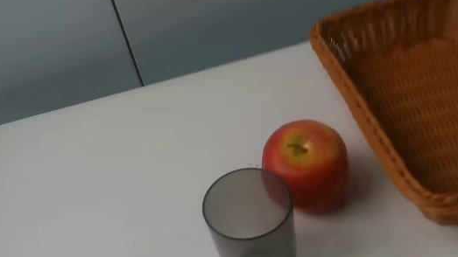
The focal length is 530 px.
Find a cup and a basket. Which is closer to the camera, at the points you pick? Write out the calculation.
Cup: at (250, 226), depth ≈ 44.6 cm
Basket: at (409, 84), depth ≈ 58.7 cm
Comparison: 44.6 < 58.7
Closer to the camera: cup
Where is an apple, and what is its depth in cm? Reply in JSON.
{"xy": [306, 163], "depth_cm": 46.1}
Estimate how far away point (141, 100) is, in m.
0.68
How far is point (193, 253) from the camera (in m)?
0.50
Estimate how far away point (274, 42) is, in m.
0.74
